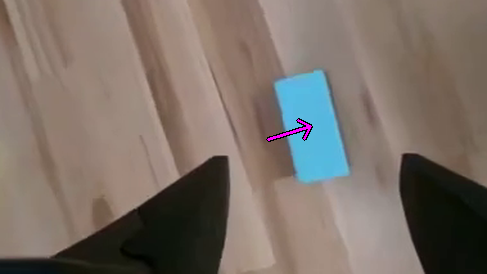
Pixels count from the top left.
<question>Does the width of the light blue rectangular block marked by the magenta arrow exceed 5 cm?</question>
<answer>no</answer>
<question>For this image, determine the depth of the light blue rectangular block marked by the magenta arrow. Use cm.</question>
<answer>23.7</answer>
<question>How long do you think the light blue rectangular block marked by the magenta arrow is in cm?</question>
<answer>6.1</answer>
